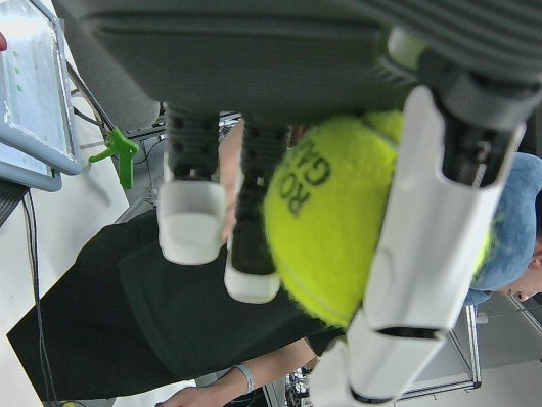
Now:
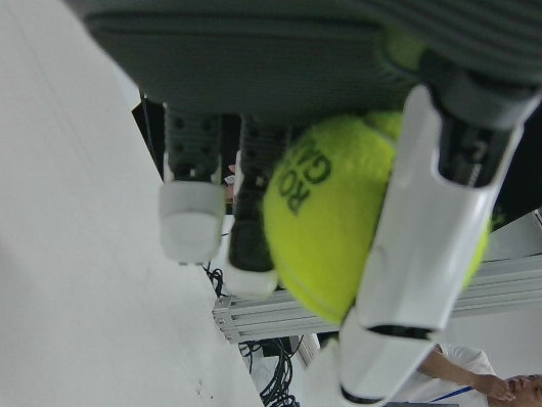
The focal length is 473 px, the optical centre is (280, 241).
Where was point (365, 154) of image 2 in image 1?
moved
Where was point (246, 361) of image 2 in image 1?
out of view
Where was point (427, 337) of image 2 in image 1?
on the gripper
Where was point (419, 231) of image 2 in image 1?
moved
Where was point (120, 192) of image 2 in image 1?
out of view
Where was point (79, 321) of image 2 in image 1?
out of view
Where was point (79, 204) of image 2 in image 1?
out of view
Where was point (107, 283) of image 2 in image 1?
out of view
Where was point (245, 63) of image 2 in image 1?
on the gripper
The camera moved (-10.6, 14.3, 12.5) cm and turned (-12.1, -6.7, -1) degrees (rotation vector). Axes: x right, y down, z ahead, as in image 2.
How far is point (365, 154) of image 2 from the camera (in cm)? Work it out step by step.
Match in image 1: it moved, so can't triangulate
Estimated depth ~ 10.3 cm
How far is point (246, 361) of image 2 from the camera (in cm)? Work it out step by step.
Match in image 1: out of view, so can't triangulate
Estimated depth ~ 85.4 cm
